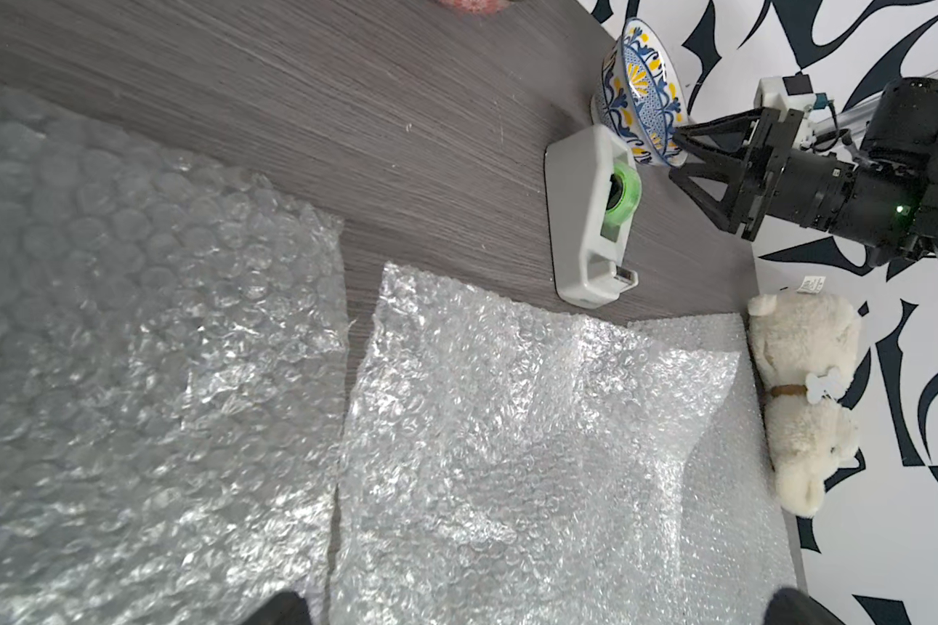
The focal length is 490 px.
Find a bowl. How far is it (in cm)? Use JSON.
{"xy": [639, 107], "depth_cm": 40.3}
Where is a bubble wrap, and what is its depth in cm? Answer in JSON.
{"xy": [81, 300], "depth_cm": 15.0}
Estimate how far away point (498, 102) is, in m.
0.34
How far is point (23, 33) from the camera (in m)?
0.16
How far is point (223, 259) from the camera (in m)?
0.18
